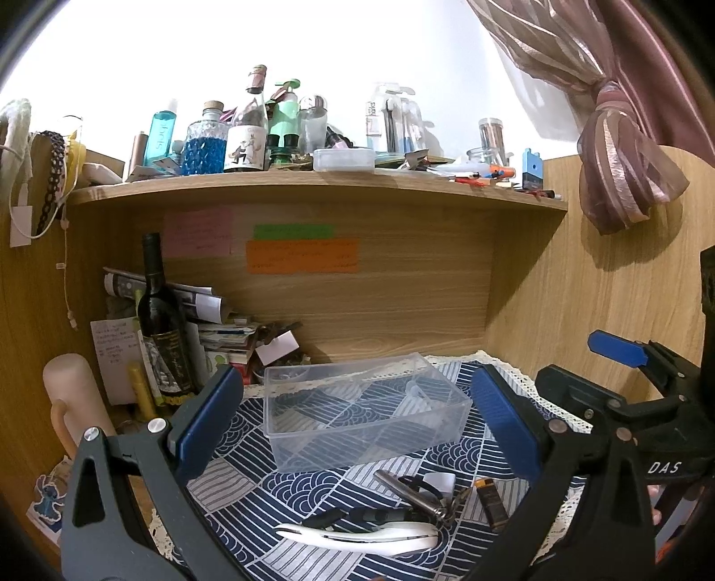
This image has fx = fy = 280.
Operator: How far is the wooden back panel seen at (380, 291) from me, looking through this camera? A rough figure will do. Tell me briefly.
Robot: About 54cm from the camera.
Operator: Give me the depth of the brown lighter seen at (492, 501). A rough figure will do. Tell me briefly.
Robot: Roughly 21cm.
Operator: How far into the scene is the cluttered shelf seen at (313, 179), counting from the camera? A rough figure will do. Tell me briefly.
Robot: Looks like 27cm.
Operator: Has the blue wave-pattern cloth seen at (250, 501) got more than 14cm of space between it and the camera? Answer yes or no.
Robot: Yes
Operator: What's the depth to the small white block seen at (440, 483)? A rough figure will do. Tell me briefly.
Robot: Somewhere near 23cm.
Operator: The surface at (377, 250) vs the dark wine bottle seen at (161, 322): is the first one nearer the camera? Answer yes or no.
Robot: No
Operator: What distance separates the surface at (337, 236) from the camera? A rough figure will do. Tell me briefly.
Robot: Somewhere near 50cm.
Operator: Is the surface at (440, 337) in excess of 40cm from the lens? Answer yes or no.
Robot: Yes
